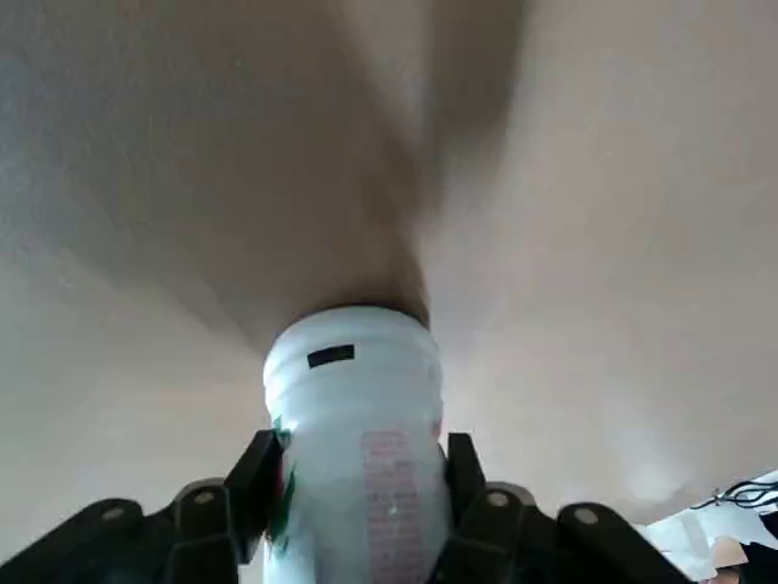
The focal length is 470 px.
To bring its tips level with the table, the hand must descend 3.7 cm.
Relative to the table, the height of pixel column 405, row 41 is 0.0 cm.
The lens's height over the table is 8.6 cm.
